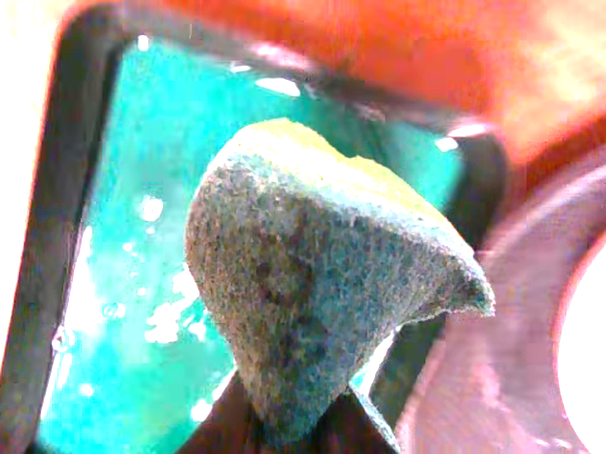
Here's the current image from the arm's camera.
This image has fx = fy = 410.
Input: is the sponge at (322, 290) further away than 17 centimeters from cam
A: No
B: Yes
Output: A: No
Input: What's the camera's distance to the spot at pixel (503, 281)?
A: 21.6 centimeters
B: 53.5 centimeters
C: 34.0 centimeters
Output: A: 21.6 centimeters
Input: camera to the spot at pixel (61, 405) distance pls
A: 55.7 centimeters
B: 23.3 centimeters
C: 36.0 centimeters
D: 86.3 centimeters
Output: B: 23.3 centimeters
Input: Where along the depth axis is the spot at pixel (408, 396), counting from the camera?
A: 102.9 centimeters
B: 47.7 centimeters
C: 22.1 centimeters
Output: C: 22.1 centimeters
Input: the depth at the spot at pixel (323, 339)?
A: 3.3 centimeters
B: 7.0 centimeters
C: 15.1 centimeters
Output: B: 7.0 centimeters
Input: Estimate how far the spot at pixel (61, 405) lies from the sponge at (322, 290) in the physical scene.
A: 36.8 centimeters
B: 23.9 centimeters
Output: B: 23.9 centimeters
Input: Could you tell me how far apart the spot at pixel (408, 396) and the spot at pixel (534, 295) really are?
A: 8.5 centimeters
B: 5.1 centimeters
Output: A: 8.5 centimeters
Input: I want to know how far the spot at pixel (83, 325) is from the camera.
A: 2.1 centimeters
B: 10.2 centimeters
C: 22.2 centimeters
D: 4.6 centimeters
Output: C: 22.2 centimeters
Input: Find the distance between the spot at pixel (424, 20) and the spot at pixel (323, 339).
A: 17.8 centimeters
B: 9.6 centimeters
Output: A: 17.8 centimeters
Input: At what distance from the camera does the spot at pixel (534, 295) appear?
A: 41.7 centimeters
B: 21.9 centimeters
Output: B: 21.9 centimeters
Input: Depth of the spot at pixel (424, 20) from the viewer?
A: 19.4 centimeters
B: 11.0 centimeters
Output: A: 19.4 centimeters
